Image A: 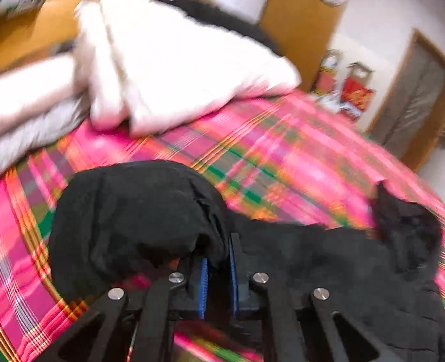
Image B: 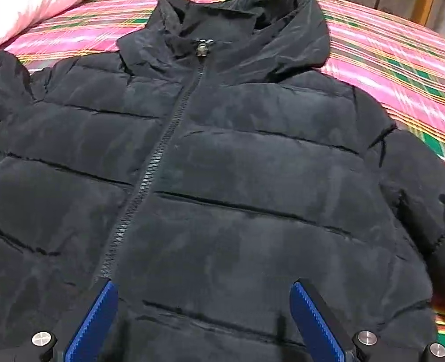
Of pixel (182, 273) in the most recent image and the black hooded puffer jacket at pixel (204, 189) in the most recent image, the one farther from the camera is the black hooded puffer jacket at pixel (204, 189) in the most recent image.
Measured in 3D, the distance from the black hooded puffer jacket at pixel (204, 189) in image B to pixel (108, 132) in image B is 0.108 m.
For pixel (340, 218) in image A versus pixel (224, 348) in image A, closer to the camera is pixel (224, 348) in image A.
